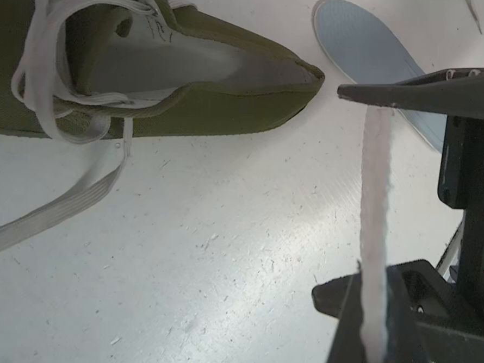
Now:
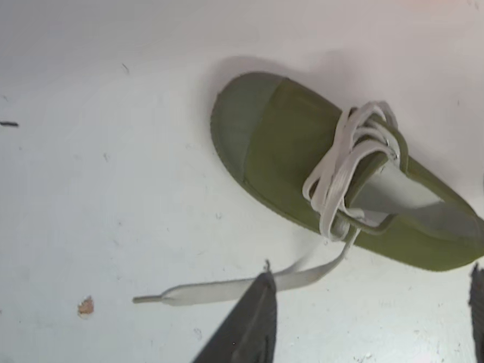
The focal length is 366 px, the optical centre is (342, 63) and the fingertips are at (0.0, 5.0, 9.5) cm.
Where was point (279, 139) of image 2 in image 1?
out of view
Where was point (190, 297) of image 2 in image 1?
out of view
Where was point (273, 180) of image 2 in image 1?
out of view
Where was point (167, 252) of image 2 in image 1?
out of view
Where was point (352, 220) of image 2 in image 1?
[105, 109]
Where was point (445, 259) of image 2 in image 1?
[274, 113]
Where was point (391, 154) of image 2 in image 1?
[141, 8]
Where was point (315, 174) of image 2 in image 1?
[21, 64]
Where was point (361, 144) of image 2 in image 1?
[68, 1]
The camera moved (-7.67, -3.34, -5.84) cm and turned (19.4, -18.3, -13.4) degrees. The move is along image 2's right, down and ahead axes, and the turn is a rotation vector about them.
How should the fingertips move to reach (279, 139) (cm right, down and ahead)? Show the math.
Match in image 1: out of view, so can't triangulate
Depth by eye ≈ 29.3 cm
Right of the camera ≈ -5.1 cm
Down from the camera ≈ 5.7 cm
Offset = (right, down, depth) - fingertips = (-5.1, 5.7, 29.3) - (0.0, 5.0, 9.5) = (-5.1, 0.7, 19.8) cm
Between the fingers? no
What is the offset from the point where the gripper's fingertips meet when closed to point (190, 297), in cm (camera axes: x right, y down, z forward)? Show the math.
Match in image 1: out of view, so can't triangulate
Depth by eye ≈ 27.8 cm
Right of the camera ≈ -11.7 cm
Down from the camera ≈ 16.7 cm
Offset = (right, down, depth) - fingertips = (-11.7, 16.7, 27.8) - (0.0, 5.0, 9.5) = (-11.7, 11.7, 18.3) cm
Between the fingers? no
